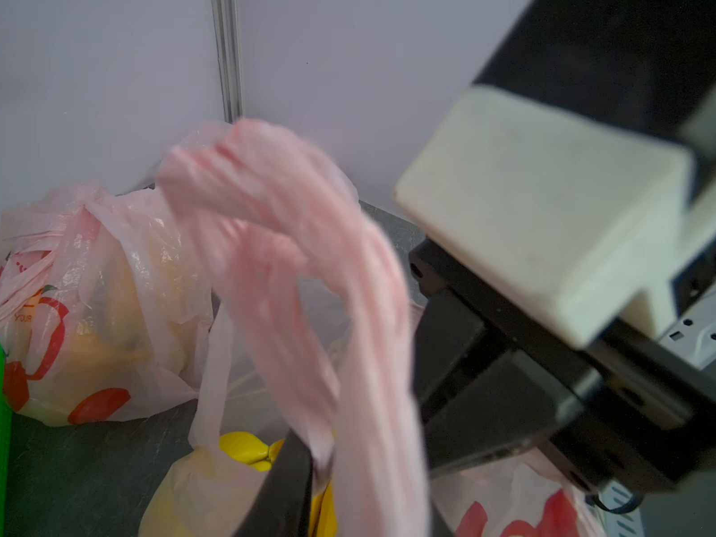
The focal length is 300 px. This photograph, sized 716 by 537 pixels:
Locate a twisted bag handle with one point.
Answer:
(283,260)

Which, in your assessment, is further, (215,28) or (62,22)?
(215,28)

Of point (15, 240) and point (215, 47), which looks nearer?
point (15, 240)

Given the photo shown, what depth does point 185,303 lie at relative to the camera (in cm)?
29.8

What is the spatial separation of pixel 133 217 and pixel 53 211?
3.04 inches

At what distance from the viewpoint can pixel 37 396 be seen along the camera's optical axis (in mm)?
238

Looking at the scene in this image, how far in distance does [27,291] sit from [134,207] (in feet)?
0.36

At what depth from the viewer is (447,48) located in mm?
512

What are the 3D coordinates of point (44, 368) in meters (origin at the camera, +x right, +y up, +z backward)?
(-0.269, -0.080, -0.238)

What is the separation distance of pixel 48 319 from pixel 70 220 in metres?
0.09

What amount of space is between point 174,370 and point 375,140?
1.771 ft

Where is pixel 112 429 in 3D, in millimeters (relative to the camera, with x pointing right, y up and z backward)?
(-255, -157, -294)

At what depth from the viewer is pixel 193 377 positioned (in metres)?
0.31

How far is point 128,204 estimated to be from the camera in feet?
0.95

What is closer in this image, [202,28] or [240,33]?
[202,28]

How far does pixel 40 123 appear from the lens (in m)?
0.39

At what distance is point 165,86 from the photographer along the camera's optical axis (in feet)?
1.79

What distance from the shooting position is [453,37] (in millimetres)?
501
